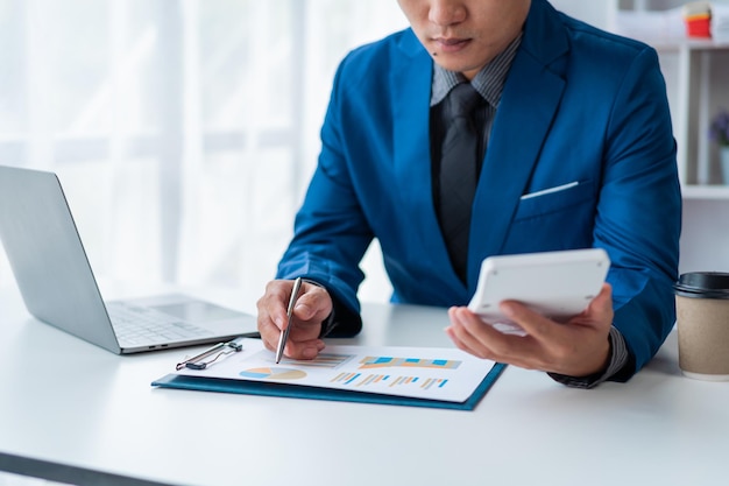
Operator: Range to the printed chart document at (348,374) in feet? Just the number.
Robot: 4.4
Operator: What would the printed chart document at (348,374) measure tip to tip in feet? Just the number.
Robot: 1.0
Operator: Along the viewing direction, how far away is the shirt cuff at (609,372) in feet? Just the number.
Robot: 4.3
Operator: How far apart, point to point, are the suit sleeve at (641,209) and the laptop keyboard at (150,326) in feet? Just the number.
Robot: 1.7
